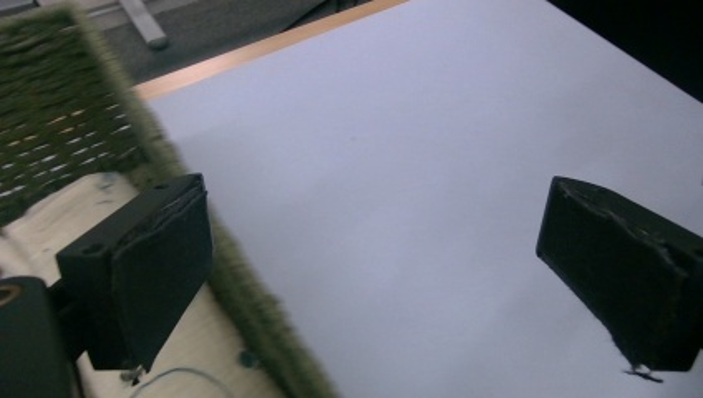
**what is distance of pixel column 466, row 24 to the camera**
about 412 mm

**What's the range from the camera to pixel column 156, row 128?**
about 152 mm

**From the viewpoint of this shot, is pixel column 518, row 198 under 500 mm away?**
yep

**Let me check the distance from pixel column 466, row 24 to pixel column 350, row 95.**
about 186 mm

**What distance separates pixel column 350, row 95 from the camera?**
about 336 mm

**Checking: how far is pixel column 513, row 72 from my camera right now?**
about 379 mm

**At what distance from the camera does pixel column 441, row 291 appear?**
about 252 mm

